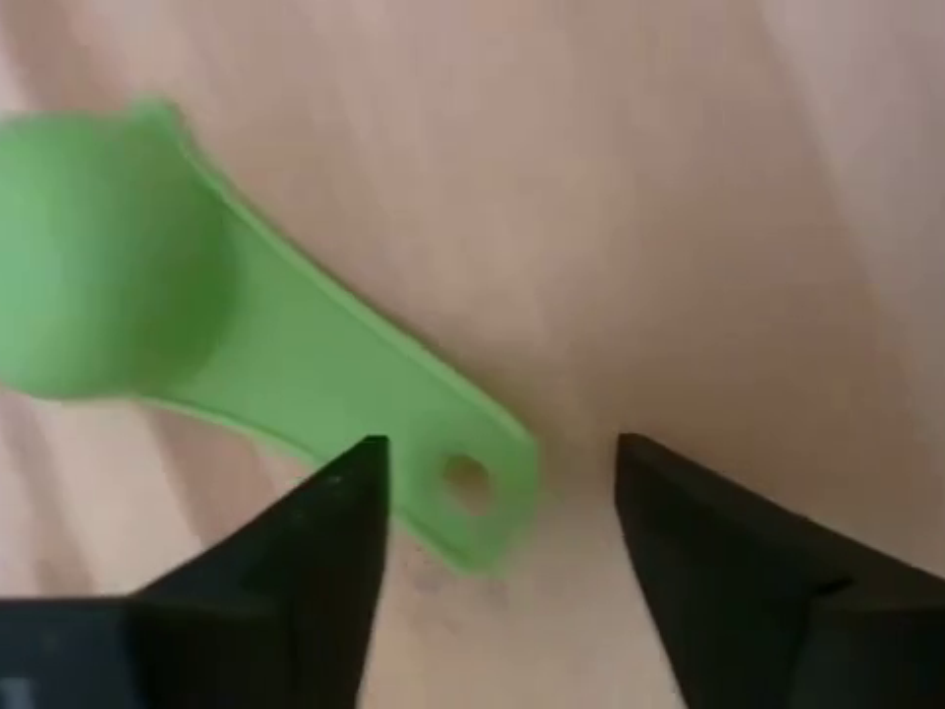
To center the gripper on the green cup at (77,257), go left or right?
Left
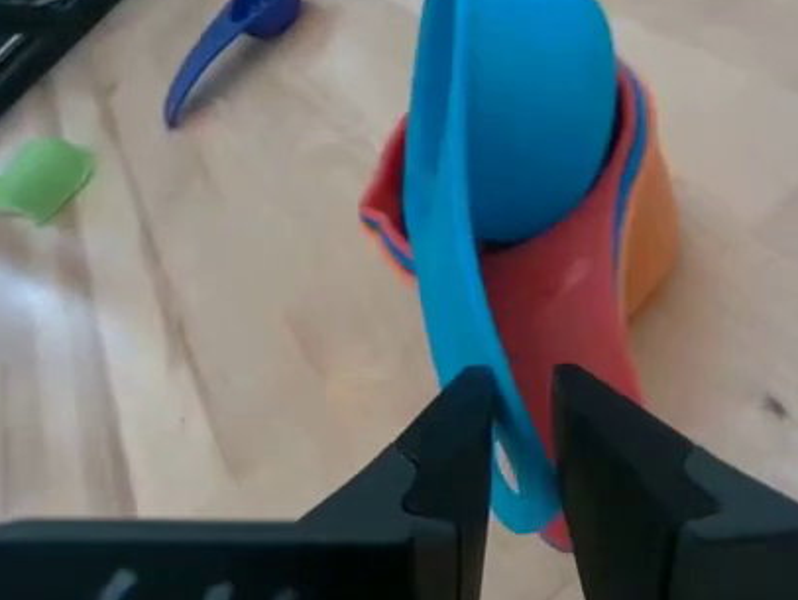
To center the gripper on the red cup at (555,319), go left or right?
Right
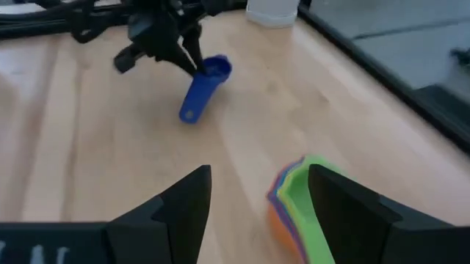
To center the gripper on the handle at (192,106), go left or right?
Left
